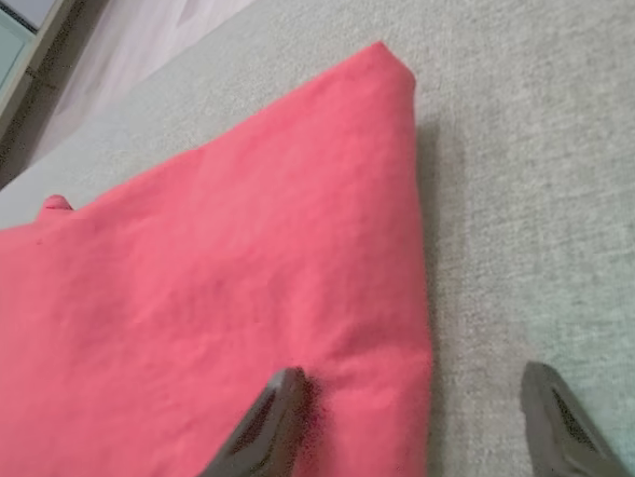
Question: Find the difference in distance from the camera, the surface at column 81, row 10 versus the surface at column 524, row 390. Give it in centimetres. Round it. Just the number.
Answer: 271

Question: Estimate how far from the lens the surface at column 192, row 216 is. Give it in centimetres. Round it. Just the number.
Answer: 13

Question: please estimate depth for the surface at column 262, row 146
Give it in centimetres. Round it. Just the number.
Answer: 13

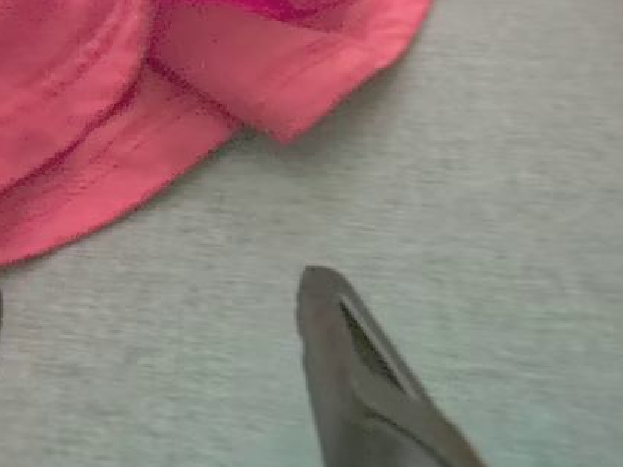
Question: Find the difference in distance from the camera, the surface at column 601, row 164 versus the surface at column 63, row 375. Give it in centimetres. Round it. Just the number.
Answer: 6

Question: Estimate how far from the lens the surface at column 150, row 359 is. Give it in centimetres. Round it. Just the number.
Answer: 14

Question: please estimate depth for the surface at column 373, row 412
Give it in centimetres. Round it. Just the number.
Answer: 9

